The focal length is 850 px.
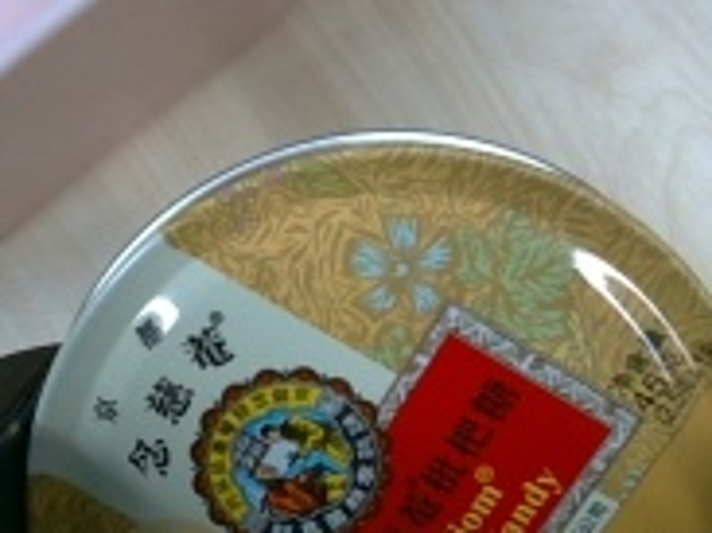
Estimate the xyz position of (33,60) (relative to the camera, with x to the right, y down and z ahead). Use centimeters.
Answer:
(-4.0, -2.6, 10.5)

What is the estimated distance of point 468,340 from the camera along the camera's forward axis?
67 millimetres

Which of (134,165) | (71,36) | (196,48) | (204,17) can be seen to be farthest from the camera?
(134,165)

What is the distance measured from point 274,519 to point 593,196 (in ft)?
0.118

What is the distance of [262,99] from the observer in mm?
229

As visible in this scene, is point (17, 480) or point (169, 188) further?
point (169, 188)

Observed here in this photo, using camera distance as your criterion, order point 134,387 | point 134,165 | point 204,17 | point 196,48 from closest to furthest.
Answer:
1. point 134,387
2. point 204,17
3. point 196,48
4. point 134,165

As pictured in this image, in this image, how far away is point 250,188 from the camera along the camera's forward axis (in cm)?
6.6

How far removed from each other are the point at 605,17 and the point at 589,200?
18.2 centimetres

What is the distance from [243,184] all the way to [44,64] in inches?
2.32

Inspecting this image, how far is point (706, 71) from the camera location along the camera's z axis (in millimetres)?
235

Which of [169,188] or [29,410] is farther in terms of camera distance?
[169,188]

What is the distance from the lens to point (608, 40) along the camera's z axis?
233mm

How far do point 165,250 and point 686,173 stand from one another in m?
0.202

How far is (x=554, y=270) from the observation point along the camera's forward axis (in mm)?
67

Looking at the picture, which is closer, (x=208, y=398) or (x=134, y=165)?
(x=208, y=398)

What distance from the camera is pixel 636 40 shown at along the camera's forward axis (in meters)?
0.233

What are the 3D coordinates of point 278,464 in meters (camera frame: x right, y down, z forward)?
(-0.006, 0.016, 0.067)

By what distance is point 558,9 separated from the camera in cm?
23.1

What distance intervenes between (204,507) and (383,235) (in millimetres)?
27

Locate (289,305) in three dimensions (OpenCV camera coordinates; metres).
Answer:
(-0.005, 0.003, 0.066)

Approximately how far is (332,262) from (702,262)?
20.0 cm

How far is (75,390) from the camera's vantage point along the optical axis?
0.219 feet
